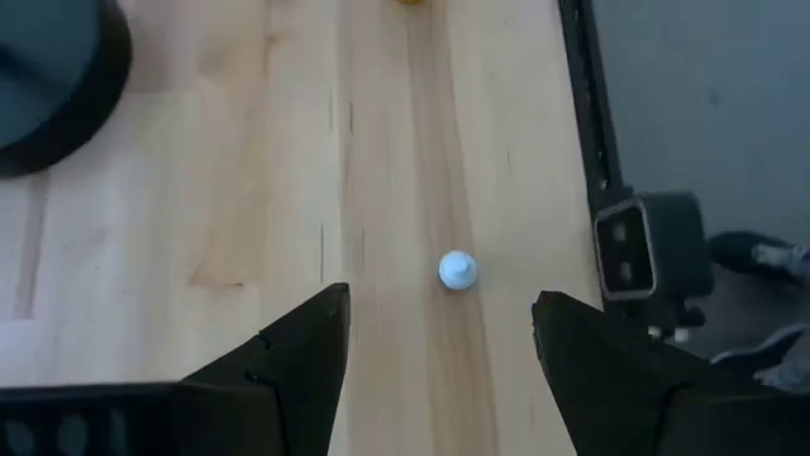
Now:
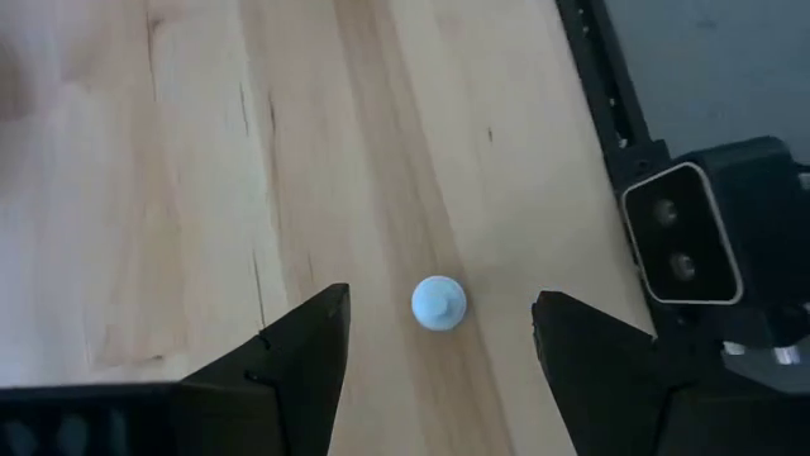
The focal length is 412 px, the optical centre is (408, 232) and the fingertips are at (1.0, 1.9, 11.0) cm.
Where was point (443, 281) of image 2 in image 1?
[463, 255]
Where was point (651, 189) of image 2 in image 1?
[612, 217]
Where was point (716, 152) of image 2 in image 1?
[654, 198]
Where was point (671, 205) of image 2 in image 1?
[623, 229]
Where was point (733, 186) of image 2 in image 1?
[660, 222]
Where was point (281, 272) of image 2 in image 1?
[340, 237]
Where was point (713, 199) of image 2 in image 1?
[647, 228]
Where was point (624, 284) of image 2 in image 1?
[588, 278]
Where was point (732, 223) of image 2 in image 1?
[656, 245]
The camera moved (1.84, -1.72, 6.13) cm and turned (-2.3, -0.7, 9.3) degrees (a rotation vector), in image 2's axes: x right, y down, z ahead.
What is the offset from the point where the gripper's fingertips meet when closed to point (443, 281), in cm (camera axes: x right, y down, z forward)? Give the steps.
In image 1: (463, 255)
Lens distortion: small
Without the rotation = (463, 255) rotated by (2.3, 0.7, -9.3) degrees = (470, 229)
Disparity in y = 229 - 281 = -52 px
Pixels from centre = 229 - 232 = -3 px
Depth = (focal length * move down - pixels from centre * move ahead) / disparity = (412 * (-1.72) - (-3) * 6.13) / (-52) = (-708.64 - (-18.39)) / (-52) = -690.25 / (-52) = 13.3 cm
Right of the camera = (x - centre x) * depth / focal length = (443 - 408) * 13.3 / 412 = 1.1 cm
Down from the camera = (y - centre y) * depth / focal length = (281 - 232) * 13.3 / 412 = 1.6 cm
Offset = (right, down, depth) - fingertips = (1.1, 1.6, 13.3) - (1.0, 1.9, 11.0) = (0.1, -0.3, 2.3) cm
Between the fingers? no
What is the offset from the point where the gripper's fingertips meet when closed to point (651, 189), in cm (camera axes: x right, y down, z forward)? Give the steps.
In image 1: (612, 217)
Lens distortion: small
Without the rotation = (612, 217) rotated by (2.3, 0.7, -9.3) degrees = (613, 167)
Disparity in x = 613 - 651 = -38 px
Pixels from centre = 613 - 408 = 205 px
Depth = (focal length * move right - pixels from centre * move ahead) / disparity = (412 * 1.84 - 205 * 6.13) / (-38) = (758.08 - 1256.65) / (-38) = -498.57 / (-38) = 13.1 cm
Right of the camera = (x - centre x) * depth / focal length = (651 - 408) * 13.1 / 412 = 7.7 cm
Down from the camera = (y - centre y) * depth / focal length = (189 - 232) * 13.1 / 412 = -1.4 cm
Offset = (right, down, depth) - fingertips = (7.7, -1.4, 13.1) - (1.0, 1.9, 11.0) = (6.7, -3.3, 2.1) cm
Between the fingers? no
